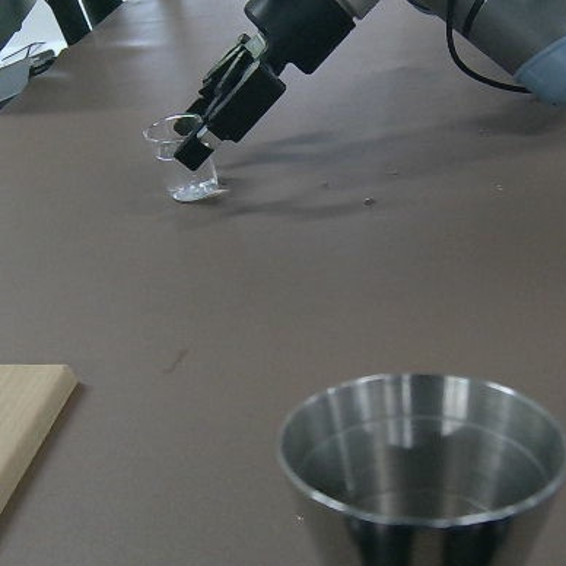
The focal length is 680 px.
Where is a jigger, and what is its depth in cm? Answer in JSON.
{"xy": [425, 477], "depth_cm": 13.7}
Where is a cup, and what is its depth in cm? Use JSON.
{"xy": [188, 185], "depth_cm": 58.8}
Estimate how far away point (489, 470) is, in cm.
13.2
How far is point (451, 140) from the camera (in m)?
0.606
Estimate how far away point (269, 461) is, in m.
0.365
